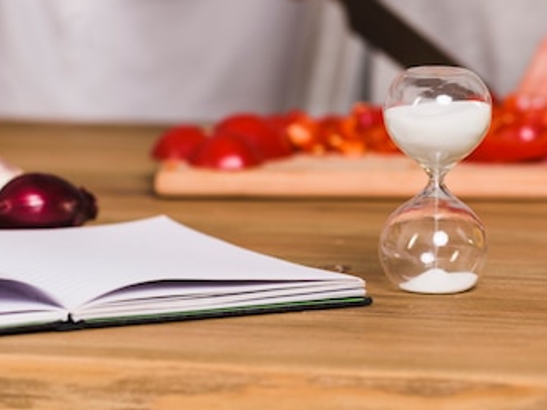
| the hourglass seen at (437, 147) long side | 4 in. |
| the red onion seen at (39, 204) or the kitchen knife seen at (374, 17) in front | The red onion. |
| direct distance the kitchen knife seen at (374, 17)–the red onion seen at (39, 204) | 14 in. |
